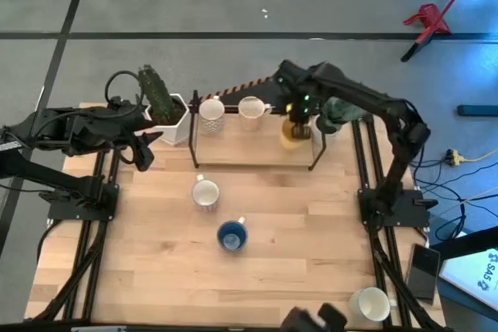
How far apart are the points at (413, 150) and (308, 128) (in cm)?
28.6
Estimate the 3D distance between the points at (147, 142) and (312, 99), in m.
0.436
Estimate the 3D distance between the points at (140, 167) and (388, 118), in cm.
55.2
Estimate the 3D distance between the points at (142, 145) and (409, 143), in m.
0.586
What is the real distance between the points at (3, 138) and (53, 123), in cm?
12.5
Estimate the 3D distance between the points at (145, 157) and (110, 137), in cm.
8.1
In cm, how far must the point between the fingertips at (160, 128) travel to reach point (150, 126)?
2.4
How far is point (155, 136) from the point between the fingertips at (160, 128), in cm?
4.1
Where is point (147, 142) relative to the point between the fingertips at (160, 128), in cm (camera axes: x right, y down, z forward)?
-1.2, 3.9, -7.4
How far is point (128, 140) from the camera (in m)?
0.693
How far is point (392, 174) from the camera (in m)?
0.837
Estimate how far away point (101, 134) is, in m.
0.572
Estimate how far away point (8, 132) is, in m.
0.626
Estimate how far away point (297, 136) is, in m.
0.905
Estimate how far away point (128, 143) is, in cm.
69.9
